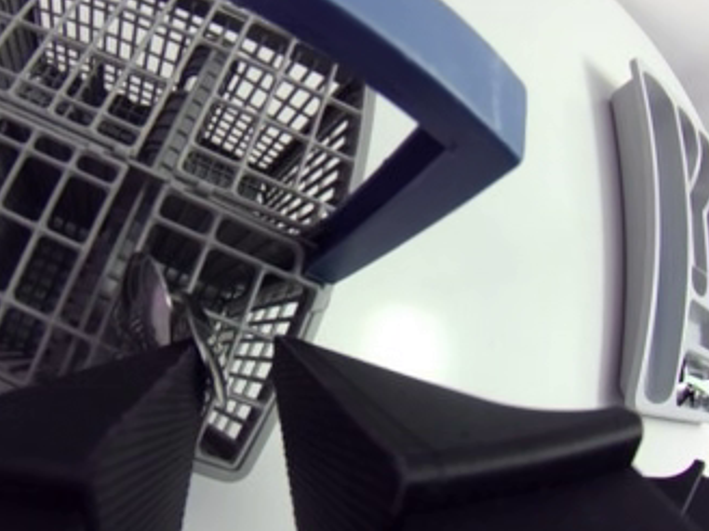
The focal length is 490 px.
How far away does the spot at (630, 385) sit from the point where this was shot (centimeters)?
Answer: 38 cm
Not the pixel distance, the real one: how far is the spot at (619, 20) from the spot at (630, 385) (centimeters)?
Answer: 52 cm
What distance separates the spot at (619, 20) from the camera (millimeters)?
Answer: 584 mm
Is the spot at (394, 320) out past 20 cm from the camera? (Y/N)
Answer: Y
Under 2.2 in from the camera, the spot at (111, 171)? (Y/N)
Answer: N
